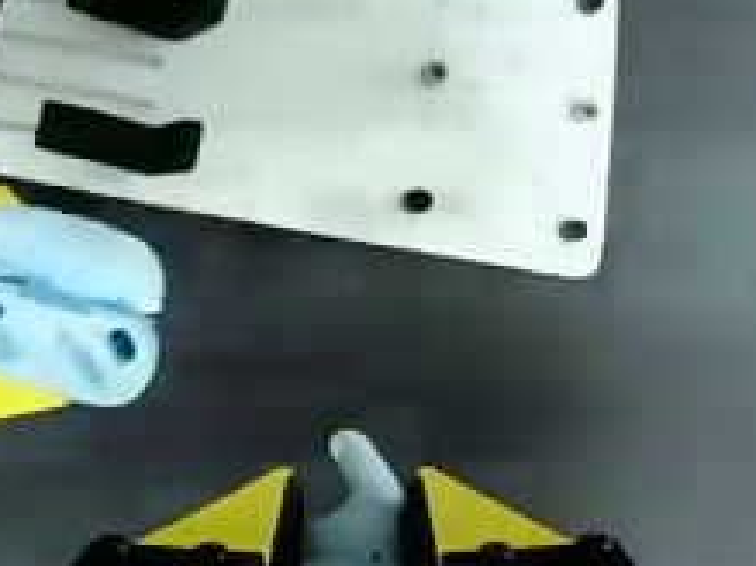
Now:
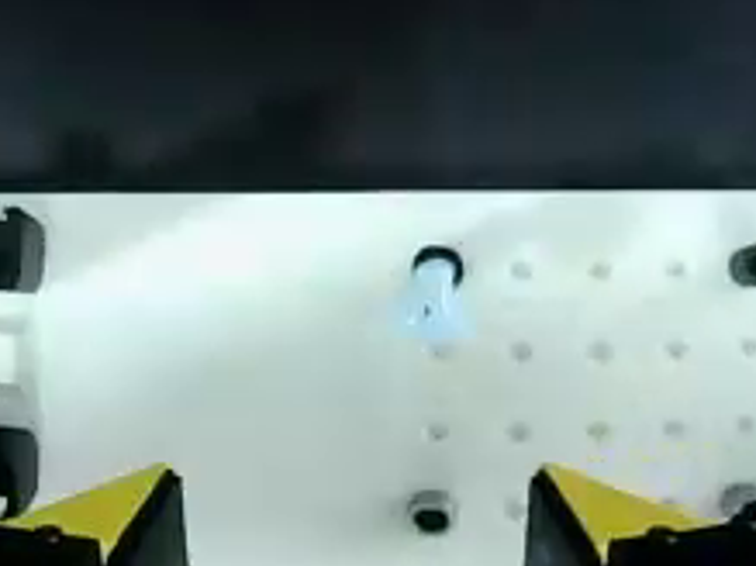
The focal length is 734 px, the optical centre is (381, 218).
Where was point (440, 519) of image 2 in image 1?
[438, 72]
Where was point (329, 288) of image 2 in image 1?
out of view
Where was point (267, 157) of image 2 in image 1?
out of view
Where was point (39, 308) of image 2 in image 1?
out of view
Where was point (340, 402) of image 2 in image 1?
[388, 12]
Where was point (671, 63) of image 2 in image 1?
out of view
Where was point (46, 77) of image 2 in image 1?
out of view
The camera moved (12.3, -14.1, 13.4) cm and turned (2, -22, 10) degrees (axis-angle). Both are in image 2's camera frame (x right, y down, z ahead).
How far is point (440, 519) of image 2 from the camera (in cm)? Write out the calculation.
Match in image 1: (438, 72)
Lens distortion: too large to triangulate
Depth ≈ 16.4 cm
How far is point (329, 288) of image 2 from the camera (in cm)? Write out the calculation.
Match in image 1: out of view, so can't triangulate
Depth ≈ 18.5 cm
